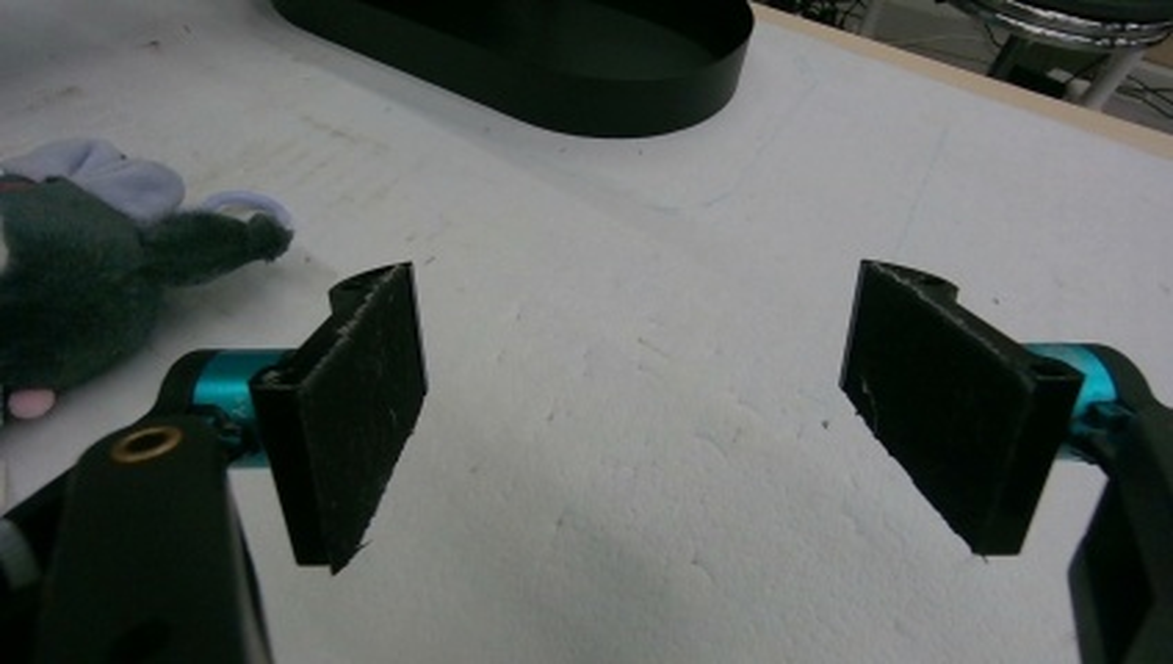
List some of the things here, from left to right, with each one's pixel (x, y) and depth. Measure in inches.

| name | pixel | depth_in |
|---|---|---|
| gray plush toy | [95, 239] | 6.3 |
| black oval tray | [576, 67] | 12.6 |

